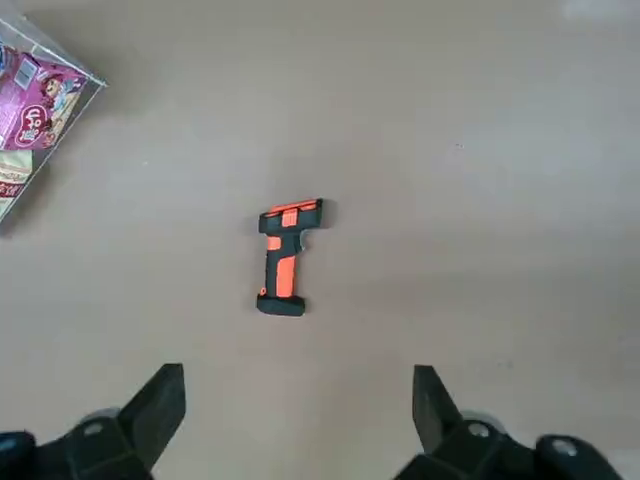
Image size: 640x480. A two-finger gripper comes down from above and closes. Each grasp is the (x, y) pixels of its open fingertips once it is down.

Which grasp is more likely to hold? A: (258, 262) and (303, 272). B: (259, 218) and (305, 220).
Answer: A

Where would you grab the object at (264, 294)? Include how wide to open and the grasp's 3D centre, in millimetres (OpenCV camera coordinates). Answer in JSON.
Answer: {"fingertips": [[261, 255], [301, 258]], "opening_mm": 66, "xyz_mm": [-66, 20, 644]}

